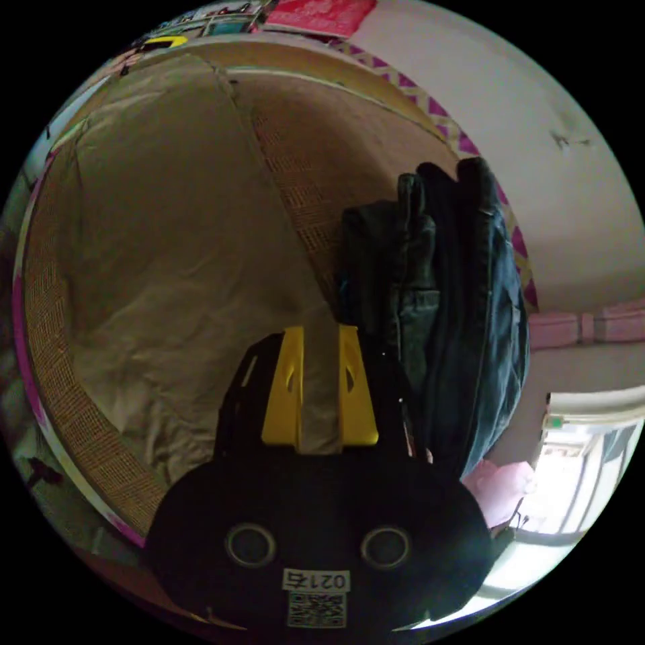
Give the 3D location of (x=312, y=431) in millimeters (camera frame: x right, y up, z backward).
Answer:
(-14, -113, -193)

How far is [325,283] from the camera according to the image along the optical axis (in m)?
0.219

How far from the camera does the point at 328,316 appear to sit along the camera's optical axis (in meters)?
0.212

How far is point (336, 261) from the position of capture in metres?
0.229

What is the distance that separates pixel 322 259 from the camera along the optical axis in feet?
0.715

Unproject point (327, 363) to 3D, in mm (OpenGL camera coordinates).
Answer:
(3, -38, -205)

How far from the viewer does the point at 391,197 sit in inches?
12.18

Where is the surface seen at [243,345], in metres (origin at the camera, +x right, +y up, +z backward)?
(-0.078, -0.015, -0.173)

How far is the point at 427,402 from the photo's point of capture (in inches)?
7.08

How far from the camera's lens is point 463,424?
16.9 centimetres

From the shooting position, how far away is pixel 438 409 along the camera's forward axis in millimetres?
180

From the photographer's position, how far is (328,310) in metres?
0.213
